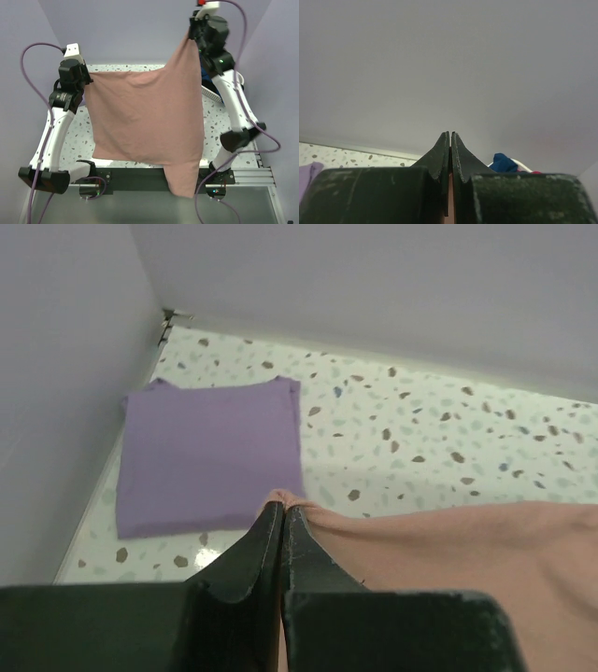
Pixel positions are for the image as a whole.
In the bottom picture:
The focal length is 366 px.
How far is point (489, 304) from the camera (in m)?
0.51
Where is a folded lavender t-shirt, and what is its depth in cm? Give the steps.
Location: (210, 453)
Opposite edges: (122, 461), (299, 454)
Apparent size = √((299 - 122)² + (461 - 454)²) = 177 px
True size ≈ 23.7 cm
Distance from the camera = focal length × true size / apparent size = 366 × 23.7 / 177 = 49.0 cm
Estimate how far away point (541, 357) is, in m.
0.58
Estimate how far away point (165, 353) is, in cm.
59.4
